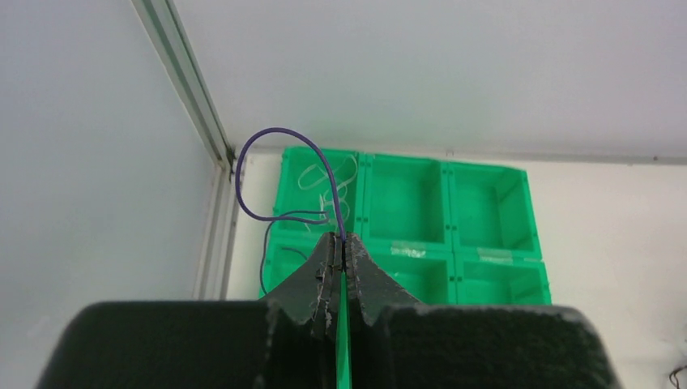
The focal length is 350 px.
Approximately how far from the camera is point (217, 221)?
1.897ft

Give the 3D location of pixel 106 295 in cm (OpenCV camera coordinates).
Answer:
(-23.5, 9.5, 33.8)

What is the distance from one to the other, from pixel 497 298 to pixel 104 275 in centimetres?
48.9

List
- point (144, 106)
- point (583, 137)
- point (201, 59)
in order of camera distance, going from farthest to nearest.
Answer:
point (583, 137) > point (201, 59) > point (144, 106)

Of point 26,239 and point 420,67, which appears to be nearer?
point 26,239

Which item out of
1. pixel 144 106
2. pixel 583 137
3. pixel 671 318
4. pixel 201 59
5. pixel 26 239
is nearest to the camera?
pixel 26 239

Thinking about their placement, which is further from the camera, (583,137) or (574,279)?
(583,137)

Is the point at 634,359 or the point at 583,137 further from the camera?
the point at 583,137

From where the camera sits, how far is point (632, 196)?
60.3 cm

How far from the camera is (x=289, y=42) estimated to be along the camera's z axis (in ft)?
1.461

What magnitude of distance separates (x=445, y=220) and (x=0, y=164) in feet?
1.452

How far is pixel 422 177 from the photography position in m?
0.586

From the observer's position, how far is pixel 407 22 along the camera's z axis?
419mm

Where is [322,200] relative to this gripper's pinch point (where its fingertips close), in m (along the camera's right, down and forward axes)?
(-0.040, -0.014, 0.410)

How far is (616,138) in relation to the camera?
2.016ft

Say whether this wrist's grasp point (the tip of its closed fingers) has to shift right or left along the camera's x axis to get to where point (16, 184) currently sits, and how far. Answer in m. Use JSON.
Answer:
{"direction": "left", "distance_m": 0.232}

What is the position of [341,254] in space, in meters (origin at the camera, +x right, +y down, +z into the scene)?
(-0.002, 0.018, 0.114)

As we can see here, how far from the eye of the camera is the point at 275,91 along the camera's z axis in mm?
520

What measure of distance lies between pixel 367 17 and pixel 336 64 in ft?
0.260

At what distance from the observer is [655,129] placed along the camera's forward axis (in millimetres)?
591

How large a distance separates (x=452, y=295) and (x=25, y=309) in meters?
0.406

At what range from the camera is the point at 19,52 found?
24.3cm

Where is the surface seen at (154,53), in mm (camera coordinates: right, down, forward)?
(-232, -173, 416)

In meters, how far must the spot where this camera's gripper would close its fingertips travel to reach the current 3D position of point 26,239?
0.254

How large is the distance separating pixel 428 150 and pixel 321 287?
586mm

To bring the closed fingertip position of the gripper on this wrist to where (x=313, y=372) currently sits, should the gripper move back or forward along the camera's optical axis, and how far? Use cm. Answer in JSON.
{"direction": "back", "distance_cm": 9.3}

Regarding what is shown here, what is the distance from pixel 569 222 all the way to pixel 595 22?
0.304 m
